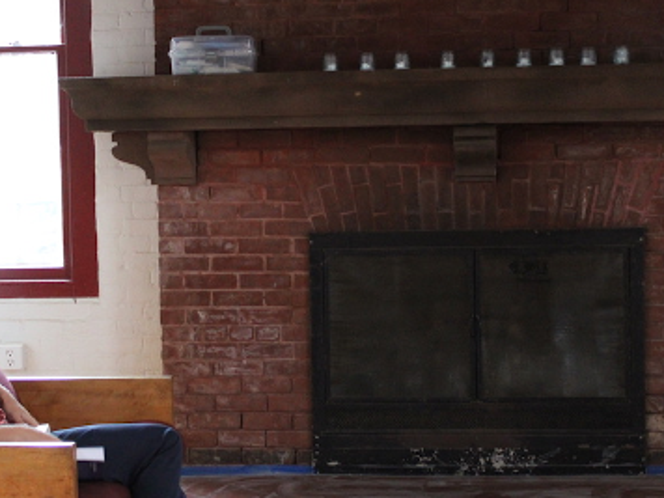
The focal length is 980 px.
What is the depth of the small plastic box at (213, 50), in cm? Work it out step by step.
Edges: (168, 52), (256, 49)
Physical span ~ 36.1 cm
Span in the image = sqrt((256 - 168)**2 + (52 - 49)**2) = 88 px
Distance = focal length * physical span / span in the image = 980 * 36.1 / 88 = 402.0 cm
